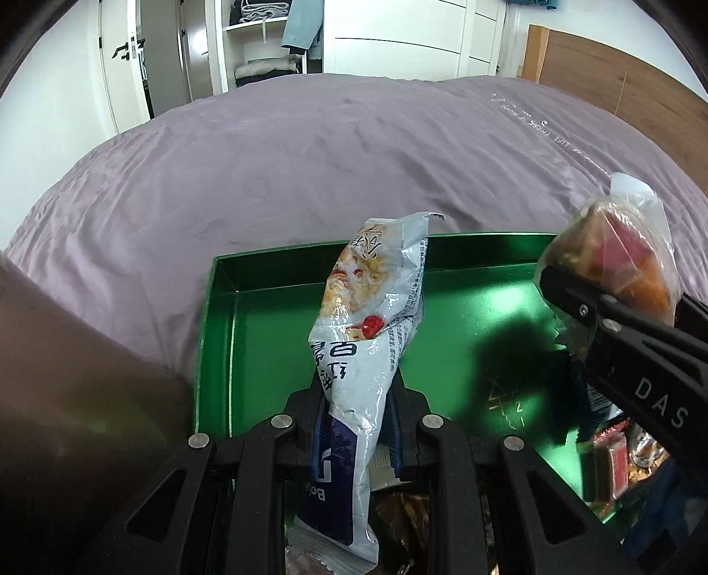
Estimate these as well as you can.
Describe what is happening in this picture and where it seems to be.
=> A black gripper is holding a packaged snack over a shiny tray that has other wrapped items in it. The tray rests on a bed in a bedroom, with white furniture and an open door in the background. Another black mechanical part with a clear-wrapped item beside it is on the right.
Does the green tray at (272, 319) sit beyond the 10 inches mark from the camera?
=> no
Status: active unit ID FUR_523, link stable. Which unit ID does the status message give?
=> FUR_523
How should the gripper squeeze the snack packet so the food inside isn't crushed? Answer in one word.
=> Gently
depth from camera for the spot at pixel (245, 405)
Tell me briefly.
=> Roughly 4.8 inches.
What distance separates the purple cover at (308, 168) from the camera? Tell me briefly.
=> Somewhere near 9.2 inches.
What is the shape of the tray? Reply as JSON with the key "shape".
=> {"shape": "rectangular"}
